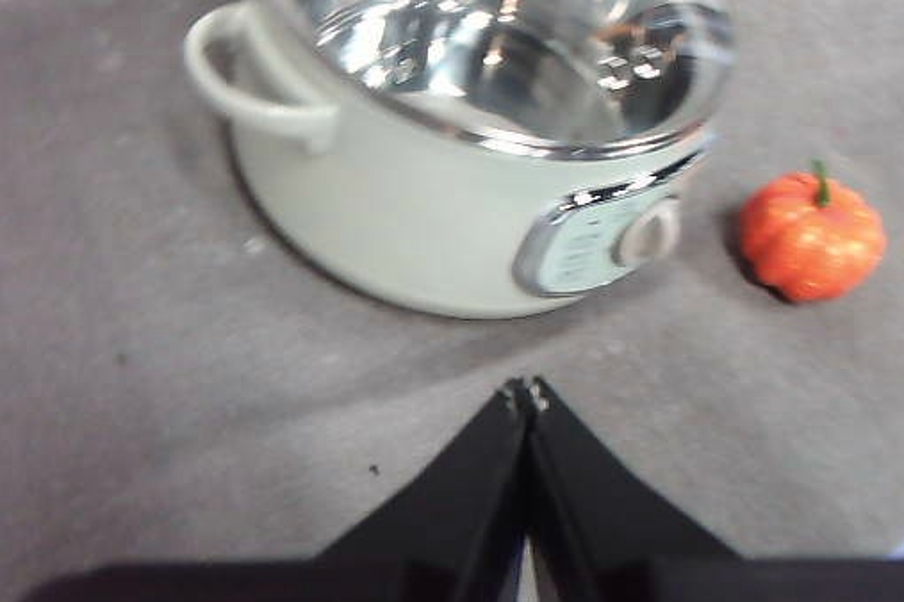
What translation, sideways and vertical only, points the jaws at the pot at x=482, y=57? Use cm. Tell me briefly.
Correction is 2.7 cm left and 0.3 cm up.
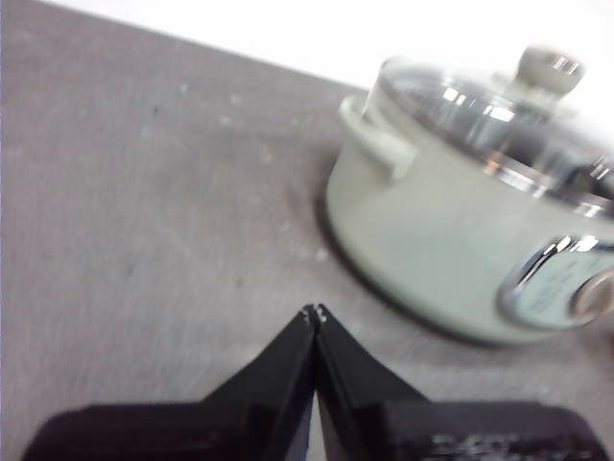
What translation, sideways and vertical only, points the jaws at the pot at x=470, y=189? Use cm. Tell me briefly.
Correction is 9.7 cm right and 0.1 cm up.
